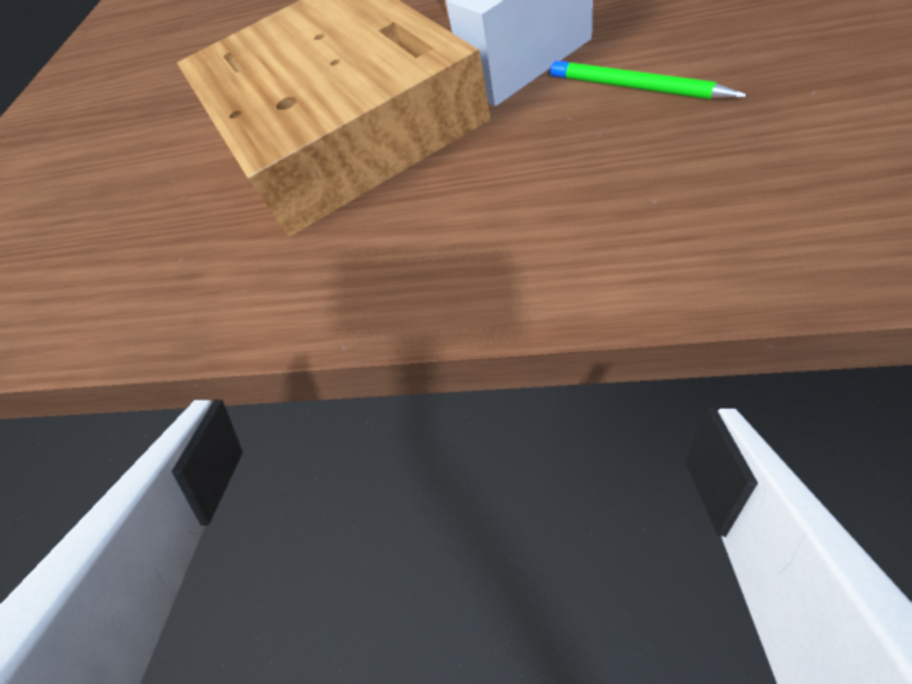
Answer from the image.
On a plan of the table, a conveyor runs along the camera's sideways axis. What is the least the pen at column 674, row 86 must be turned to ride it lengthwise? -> 33 degrees
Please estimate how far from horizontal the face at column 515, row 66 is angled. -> 90 degrees
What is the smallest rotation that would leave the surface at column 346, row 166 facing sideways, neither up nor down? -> 0 degrees
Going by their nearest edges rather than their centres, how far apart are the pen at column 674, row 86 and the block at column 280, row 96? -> 4.2 cm
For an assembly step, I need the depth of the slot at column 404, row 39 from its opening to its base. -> 1.1 cm
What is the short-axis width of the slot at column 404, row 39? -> 1.0 cm
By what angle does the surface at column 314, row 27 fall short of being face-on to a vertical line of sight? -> 1 degree
